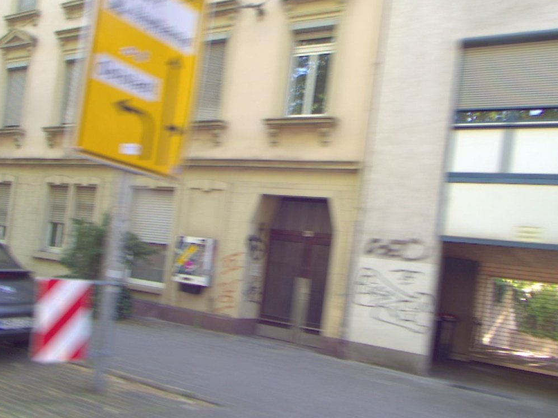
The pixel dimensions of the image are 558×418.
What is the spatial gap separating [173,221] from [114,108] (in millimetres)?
7524

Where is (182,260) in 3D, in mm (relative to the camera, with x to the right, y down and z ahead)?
(-2165, 1104, 12352)

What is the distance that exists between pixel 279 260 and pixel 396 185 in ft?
11.2

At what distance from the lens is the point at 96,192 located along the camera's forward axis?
14.8 meters

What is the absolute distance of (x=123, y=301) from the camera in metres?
11.7

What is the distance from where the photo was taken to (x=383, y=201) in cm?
1048

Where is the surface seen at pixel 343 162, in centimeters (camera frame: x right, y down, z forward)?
(123, -84, 1086)

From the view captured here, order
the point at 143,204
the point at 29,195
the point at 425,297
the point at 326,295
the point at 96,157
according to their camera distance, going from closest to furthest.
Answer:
1. the point at 96,157
2. the point at 425,297
3. the point at 326,295
4. the point at 143,204
5. the point at 29,195

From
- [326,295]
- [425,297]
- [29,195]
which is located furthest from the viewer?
[29,195]

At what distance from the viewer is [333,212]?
10.9m

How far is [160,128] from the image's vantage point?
20.1ft

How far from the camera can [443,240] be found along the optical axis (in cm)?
981

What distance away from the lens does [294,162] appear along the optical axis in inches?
451

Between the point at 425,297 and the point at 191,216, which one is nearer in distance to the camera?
the point at 425,297

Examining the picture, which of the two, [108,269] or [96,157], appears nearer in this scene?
[96,157]

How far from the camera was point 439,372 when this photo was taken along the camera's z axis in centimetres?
1053

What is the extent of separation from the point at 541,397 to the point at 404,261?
3160mm

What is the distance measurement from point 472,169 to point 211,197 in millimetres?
5595

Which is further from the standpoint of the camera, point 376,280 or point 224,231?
point 224,231

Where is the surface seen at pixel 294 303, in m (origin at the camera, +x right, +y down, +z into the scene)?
(0.34, 1.98, 11.96)

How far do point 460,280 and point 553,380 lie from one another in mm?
2988

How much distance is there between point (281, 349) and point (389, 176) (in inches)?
149

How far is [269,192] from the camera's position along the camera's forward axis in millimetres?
11796
